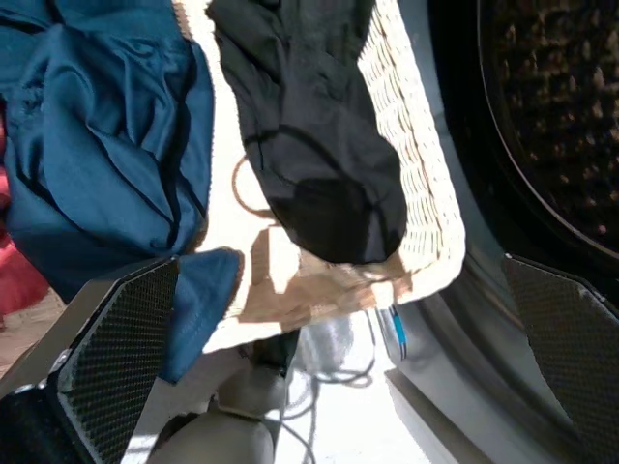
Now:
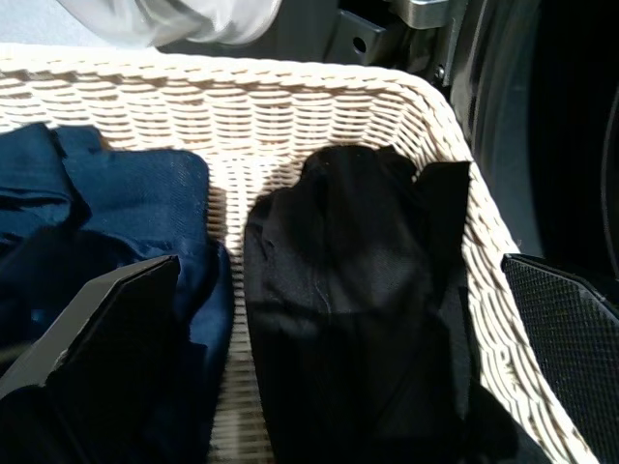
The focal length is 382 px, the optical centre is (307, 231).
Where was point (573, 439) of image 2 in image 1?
[423, 148]
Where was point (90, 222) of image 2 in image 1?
[88, 26]
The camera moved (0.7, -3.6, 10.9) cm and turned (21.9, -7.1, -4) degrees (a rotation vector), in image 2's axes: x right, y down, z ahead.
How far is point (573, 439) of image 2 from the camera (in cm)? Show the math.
Match in image 1: (423, 148)
Lens distortion: small
Corrected for the turn = (423, 148) rotated by (-21.9, 7.1, 4) degrees = (477, 306)
Parallax in y = 306 - 439 = -133 px
Pixels from centre = 306 - 231 = 75 px
Depth = (focal length · move down - pixels from centre · move ahead) / parallax = (382 · (-3.6) - 75 · 10.9) / (-133) = (-1375.2 - 817.5) / (-133) = -2192.7 / (-133) = 16.5 cm
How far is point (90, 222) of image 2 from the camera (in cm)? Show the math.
Match in image 1: (88, 26)
Lens distortion: small
Corrected for the turn = (88, 26) rotated by (-21.9, 7.1, 4) degrees = (175, 184)
Parallax in x = 175 - 90 = 85 px
Pixels from centre = 175 - 307 = -132 px
Depth = (focal length · move right - pixels from centre · move ahead) / parallax = (382 · 0.7 - (-132) · 10.9) / 85 = (267.4 - (-1438.8)) / 85 = 1706.2 / 85 = 20.1 cm
